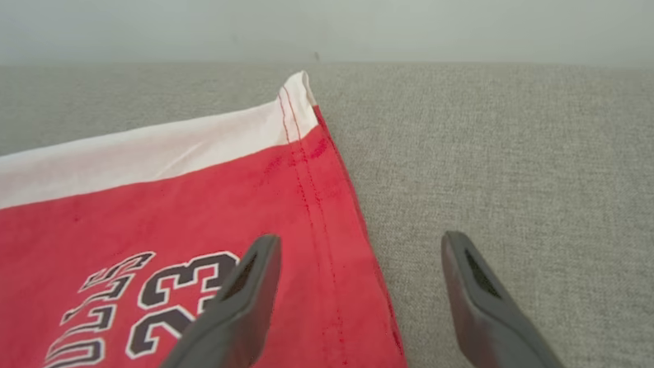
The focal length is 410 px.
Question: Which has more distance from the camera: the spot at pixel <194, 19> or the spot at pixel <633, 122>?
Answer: The spot at pixel <194, 19>

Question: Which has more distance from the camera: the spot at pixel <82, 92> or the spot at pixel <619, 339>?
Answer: The spot at pixel <82, 92>

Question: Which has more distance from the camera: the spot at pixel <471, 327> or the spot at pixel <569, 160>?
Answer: The spot at pixel <569, 160>

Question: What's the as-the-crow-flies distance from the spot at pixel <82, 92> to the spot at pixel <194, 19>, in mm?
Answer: 216 mm

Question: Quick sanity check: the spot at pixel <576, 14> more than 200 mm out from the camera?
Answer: Yes

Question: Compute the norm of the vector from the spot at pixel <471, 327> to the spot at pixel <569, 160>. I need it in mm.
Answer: 98 mm

